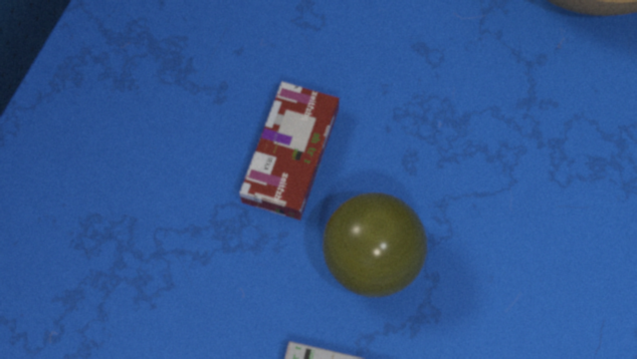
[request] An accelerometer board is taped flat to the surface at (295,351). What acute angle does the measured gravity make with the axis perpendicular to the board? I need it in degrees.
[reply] 0
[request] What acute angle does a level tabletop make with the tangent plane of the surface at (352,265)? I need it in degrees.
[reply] 51
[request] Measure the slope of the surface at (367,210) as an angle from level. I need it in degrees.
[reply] 23
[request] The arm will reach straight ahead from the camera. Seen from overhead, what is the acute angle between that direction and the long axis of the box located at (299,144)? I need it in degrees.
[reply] 17
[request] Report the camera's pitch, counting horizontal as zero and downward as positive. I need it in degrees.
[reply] 67
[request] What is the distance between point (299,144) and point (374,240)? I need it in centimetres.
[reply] 9.2
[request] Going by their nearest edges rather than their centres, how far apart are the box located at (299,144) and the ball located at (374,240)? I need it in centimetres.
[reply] 2.1
